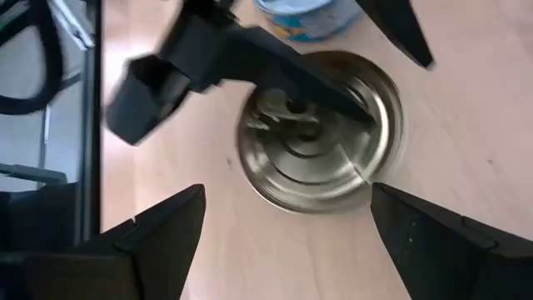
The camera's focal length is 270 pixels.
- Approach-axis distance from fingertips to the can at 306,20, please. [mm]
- ~94 millimetres
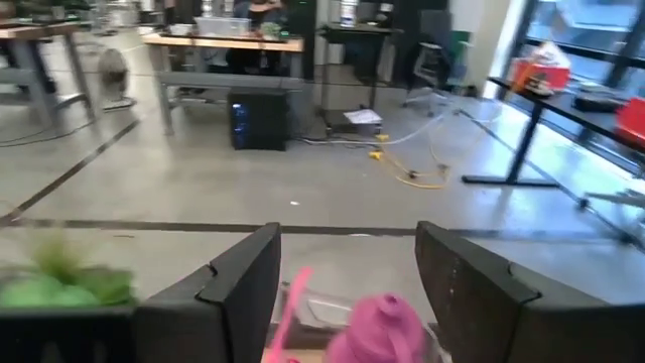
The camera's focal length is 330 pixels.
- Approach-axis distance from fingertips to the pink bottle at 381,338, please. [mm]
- ~68 millimetres
